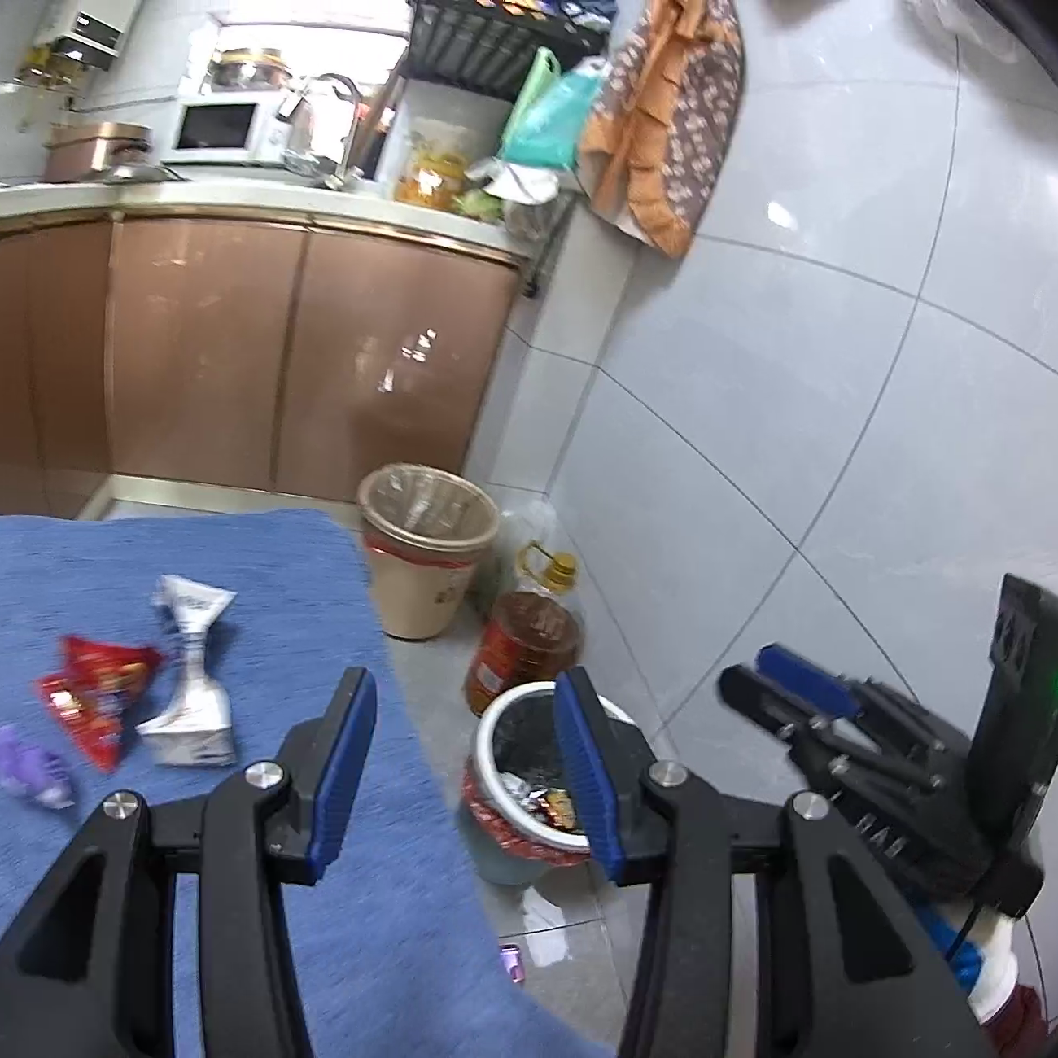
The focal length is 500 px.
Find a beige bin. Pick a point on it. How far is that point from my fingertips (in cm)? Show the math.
Where the fingertips would meet: pixel (466, 678), depth ≈ 13.1 cm
Beige bin: pixel (448, 523), depth ≈ 107.6 cm
Forward = object depth − fingertip depth = 107.6 − 13.1 = 94.5 cm
Right of the fingertips ≈ -4.1 cm
Down from the fingertips ≈ -8.8 cm
Total distance = √(forward² + right² + down²) = √(94.5² + (-4.1)² + (-8.8)²) = 95.0 cm
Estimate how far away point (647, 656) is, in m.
0.677
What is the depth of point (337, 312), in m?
0.943
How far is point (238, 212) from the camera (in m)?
0.765
